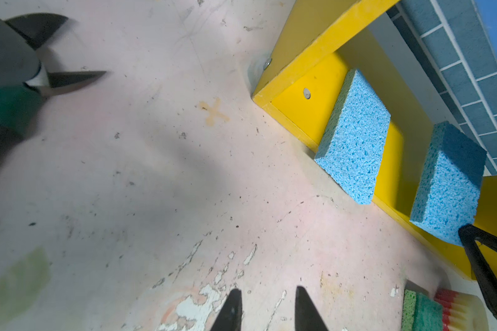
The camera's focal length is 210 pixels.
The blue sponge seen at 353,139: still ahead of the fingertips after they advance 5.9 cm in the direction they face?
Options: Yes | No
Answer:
Yes
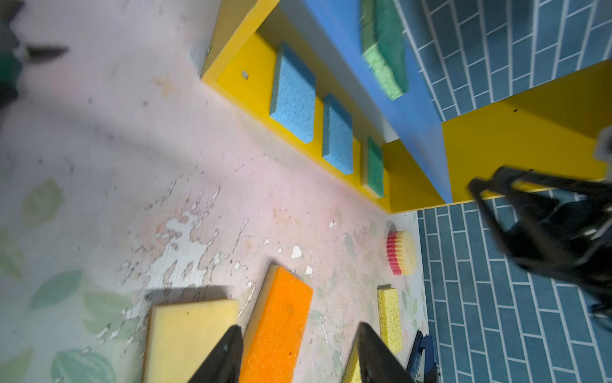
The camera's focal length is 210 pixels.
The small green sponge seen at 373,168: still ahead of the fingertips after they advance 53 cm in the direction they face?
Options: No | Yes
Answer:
No
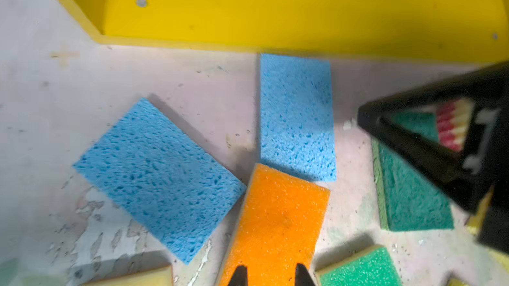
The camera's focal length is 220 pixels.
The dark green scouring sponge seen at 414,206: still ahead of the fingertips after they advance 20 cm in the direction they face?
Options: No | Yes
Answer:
No
